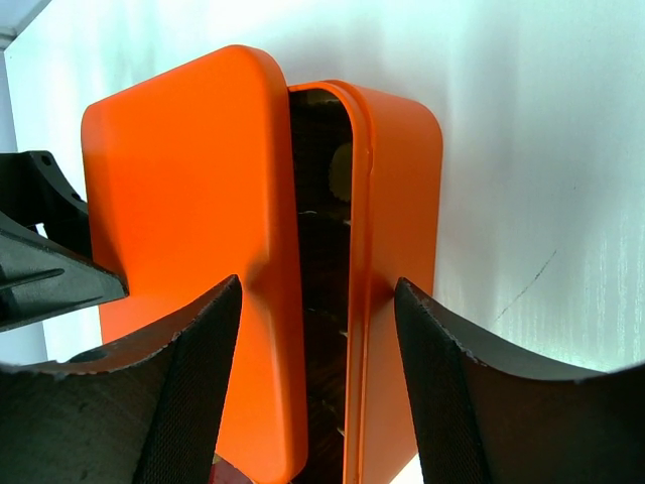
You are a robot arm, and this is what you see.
The separation between the fingertips and the orange tray at 186,150 measures eight centimetres.
